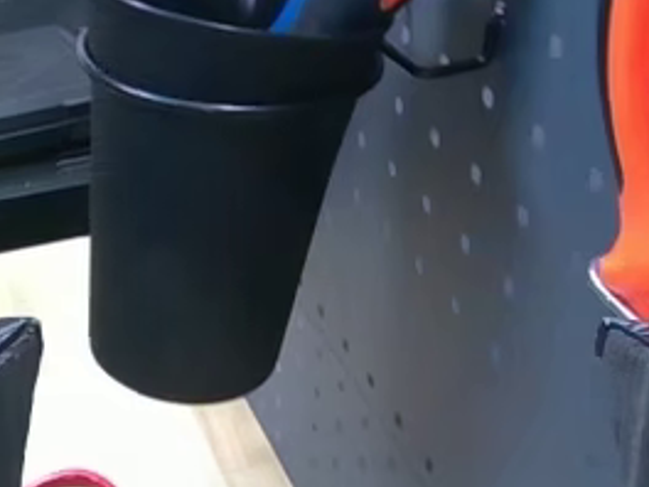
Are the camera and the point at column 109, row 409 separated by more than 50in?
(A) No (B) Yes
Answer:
A
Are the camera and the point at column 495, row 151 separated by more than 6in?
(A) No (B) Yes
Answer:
B
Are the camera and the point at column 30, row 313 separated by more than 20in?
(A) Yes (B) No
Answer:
A
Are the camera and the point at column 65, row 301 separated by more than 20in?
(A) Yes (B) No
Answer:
A
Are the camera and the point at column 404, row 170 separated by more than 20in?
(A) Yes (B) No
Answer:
B
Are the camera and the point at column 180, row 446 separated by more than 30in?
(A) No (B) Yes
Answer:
A
